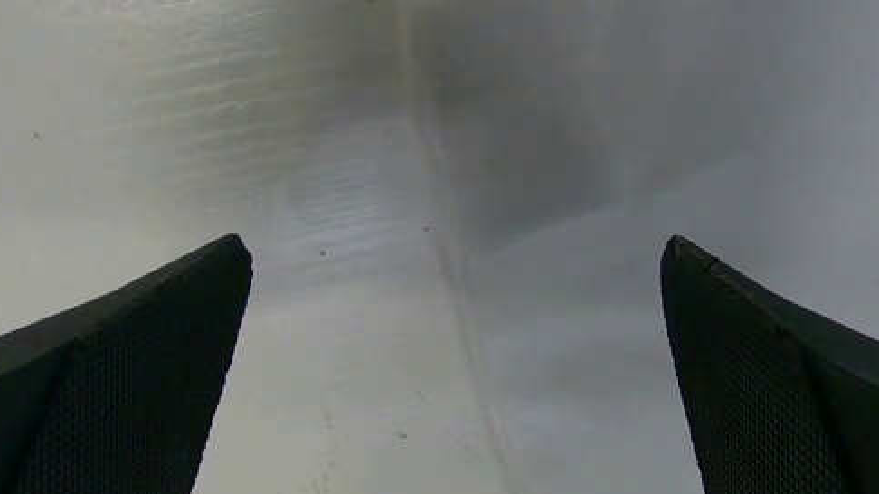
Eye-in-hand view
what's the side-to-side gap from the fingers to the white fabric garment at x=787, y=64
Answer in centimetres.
right: 7.2

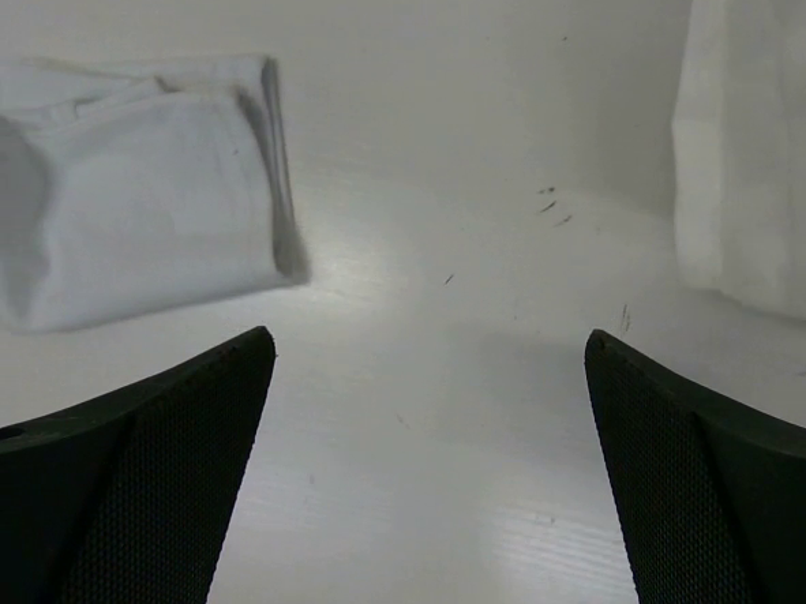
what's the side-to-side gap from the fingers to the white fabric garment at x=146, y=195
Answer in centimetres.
left: 20.3

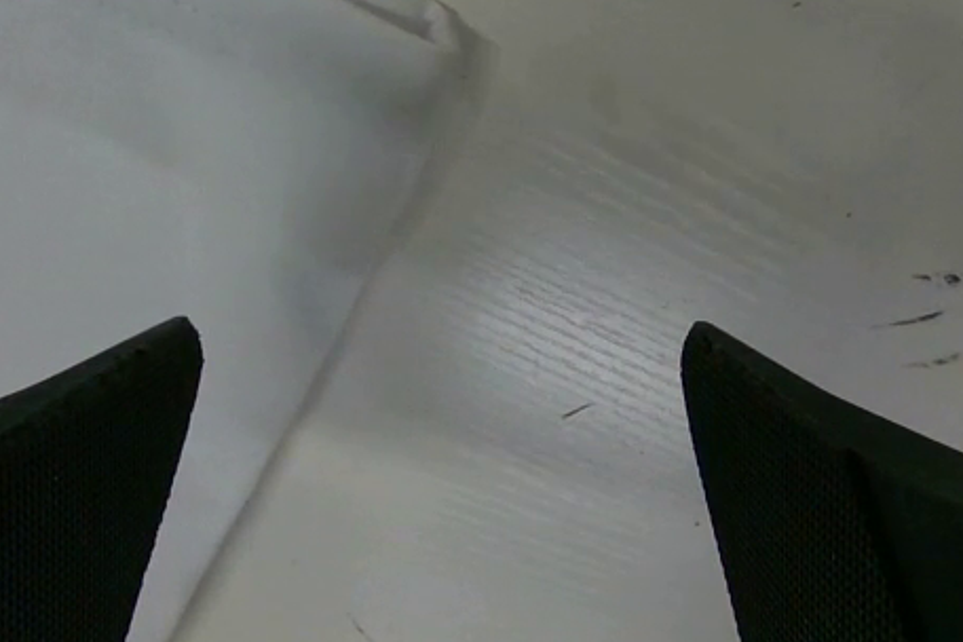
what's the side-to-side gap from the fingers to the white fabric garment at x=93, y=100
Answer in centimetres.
left: 7.0

